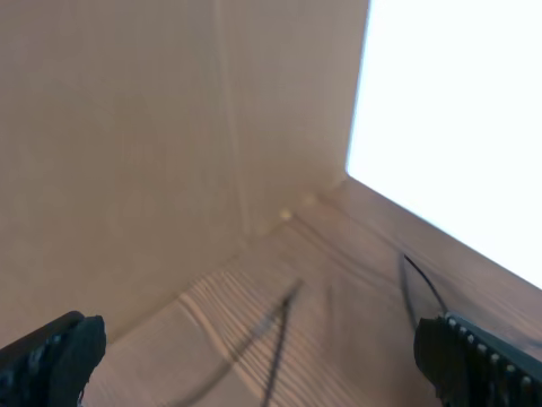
Which is nearer to us in this shot, the spot at pixel <291, 172> or the tan wall at pixel <125, 136>?
The tan wall at pixel <125, 136>.
depth from camera for the spot at pixel <486, 351>
Approx. 3.0 inches.
dist the tan wall at pixel <125, 136> to the spot at pixel <436, 16>?
Approx. 14.2 inches.
Please determine how far apart the spot at pixel <509, 22> and the spot at pixel <492, 389> are.
Approx. 16.1 inches.
Find the depth of the spot at pixel <236, 225>.
Approx. 19.9 inches.
